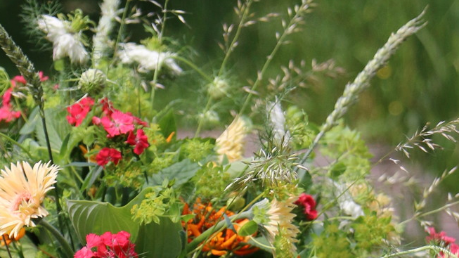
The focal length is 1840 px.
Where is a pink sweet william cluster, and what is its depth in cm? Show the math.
Position in the image: (112, 128)
Edge pixels: (71, 104), (145, 151)
Apparent size = √((145 - 71)² + (151 - 104)²) = 88 px
Physical size ≈ 7.5 cm
Distance from the camera = focal length · physical size / apparent size = 1840 · 7.5 / 88 = 156.8 cm
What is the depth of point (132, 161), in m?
1.579
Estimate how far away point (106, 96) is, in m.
1.625
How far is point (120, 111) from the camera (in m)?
1.608
